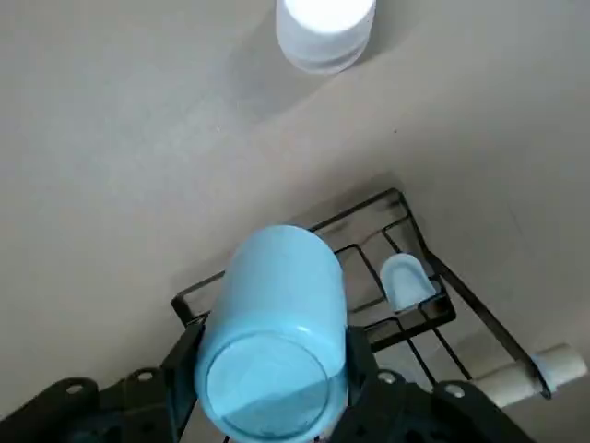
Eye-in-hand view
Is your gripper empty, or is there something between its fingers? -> Something is between them
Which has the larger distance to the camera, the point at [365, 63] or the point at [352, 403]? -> point at [365, 63]
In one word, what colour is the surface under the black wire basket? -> Grey
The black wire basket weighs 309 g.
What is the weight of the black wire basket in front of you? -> 309 g
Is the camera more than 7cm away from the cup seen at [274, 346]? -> Yes
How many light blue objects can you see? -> Two
